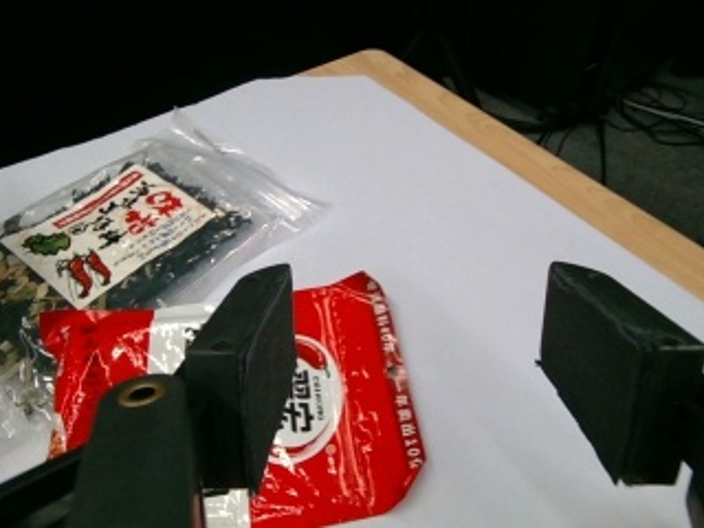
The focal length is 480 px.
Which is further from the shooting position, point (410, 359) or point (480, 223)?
point (480, 223)

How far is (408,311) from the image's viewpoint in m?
0.343

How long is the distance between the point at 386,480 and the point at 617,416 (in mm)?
217

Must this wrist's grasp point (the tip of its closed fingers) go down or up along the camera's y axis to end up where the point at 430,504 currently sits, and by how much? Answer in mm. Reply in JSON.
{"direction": "down", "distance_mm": 126}

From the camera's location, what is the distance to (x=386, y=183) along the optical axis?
432mm

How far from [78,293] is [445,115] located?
39.4 cm

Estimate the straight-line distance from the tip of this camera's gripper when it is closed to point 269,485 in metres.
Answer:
0.206

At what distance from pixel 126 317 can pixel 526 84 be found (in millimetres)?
1572

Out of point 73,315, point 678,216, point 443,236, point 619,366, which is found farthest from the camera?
point 678,216

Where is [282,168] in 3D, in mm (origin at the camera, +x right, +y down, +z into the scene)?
(-64, -89, 451)

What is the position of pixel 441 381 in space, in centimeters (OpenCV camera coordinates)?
(5.8, 7.6, 30.7)

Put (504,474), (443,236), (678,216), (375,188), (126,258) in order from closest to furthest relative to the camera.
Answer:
(504,474) < (126,258) < (443,236) < (375,188) < (678,216)

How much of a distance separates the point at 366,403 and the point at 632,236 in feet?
0.901

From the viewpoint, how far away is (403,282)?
0.360 meters

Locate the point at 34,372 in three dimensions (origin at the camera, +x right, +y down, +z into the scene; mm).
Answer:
(-198, 68, 307)

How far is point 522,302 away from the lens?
34.4 centimetres

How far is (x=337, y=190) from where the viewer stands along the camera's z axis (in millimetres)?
428

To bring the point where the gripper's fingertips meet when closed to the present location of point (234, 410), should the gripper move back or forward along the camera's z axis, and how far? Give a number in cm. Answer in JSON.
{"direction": "back", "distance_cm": 4.2}

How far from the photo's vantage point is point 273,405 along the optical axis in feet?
0.268

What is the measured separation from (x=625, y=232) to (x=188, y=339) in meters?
0.360

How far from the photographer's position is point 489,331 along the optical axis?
0.330m

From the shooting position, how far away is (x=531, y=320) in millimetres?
335

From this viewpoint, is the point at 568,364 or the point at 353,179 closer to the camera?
the point at 568,364

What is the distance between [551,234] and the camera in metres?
0.386

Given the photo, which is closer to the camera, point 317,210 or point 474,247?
point 474,247

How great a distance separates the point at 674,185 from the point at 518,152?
123.6 cm

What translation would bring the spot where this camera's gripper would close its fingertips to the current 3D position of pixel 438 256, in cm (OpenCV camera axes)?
(5.4, -1.3, 26.4)
